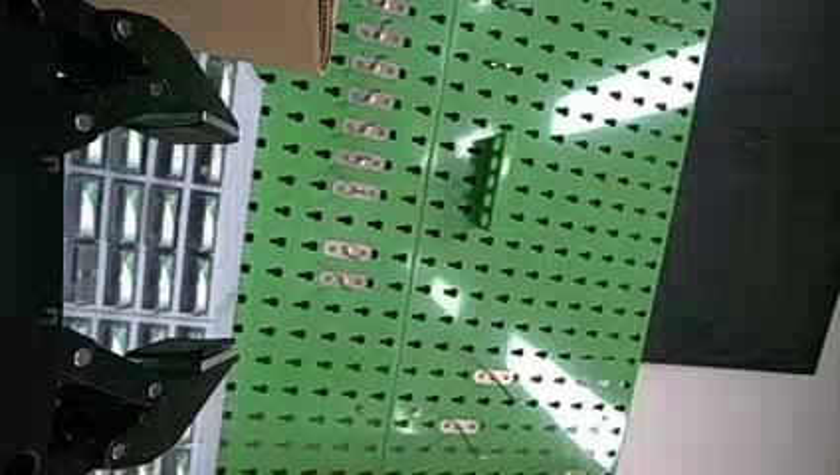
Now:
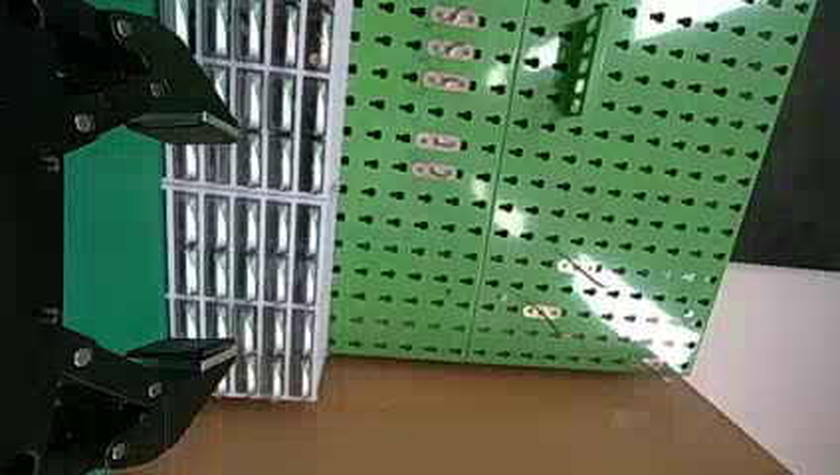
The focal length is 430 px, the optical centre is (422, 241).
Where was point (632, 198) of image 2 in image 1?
[545, 306]
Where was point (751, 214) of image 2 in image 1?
[656, 320]
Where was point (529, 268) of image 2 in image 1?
[445, 379]
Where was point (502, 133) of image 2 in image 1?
[414, 242]
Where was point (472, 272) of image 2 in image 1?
[384, 386]
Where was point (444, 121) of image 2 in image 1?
[354, 230]
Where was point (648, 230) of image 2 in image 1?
[562, 337]
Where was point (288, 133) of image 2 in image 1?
[169, 249]
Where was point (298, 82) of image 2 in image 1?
[184, 195]
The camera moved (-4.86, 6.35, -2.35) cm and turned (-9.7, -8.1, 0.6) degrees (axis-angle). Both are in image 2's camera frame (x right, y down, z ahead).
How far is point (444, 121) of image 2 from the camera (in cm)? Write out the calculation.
In image 1: (354, 230)
Lens distortion: small
With the camera's turn undone = (354, 230) rotated by (9.7, 8.1, -0.6) degrees = (414, 157)
Parallax in y = 157 - 121 = 36 px
Pixels from centre = 157 - 241 = -84 px
Depth = (focal length * move down - pixels from centre * move ahead) / parallax = (430 * 6.35 - (-84) * (-2.35)) / 36 = (2730.5 - 197.4) / 36 = 2533.1 / 36 = 70.4 cm
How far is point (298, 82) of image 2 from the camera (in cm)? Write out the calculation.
In image 1: (184, 195)
Lens distortion: small
With the camera's turn undone = (184, 195) rotated by (9.7, 8.1, -0.6) degrees = (251, 127)
Parallax in x = 251 - 298 = -47 px
Pixels from centre = 251 - 422 = -171 px
Depth = (focal length * move right - pixels from centre * move ahead) / parallax = (430 * (-4.86) - (-171) * (-2.35)) / (-47) = (-2089.8 - 401.85) / (-47) = -2491.65 / (-47) = 53.0 cm
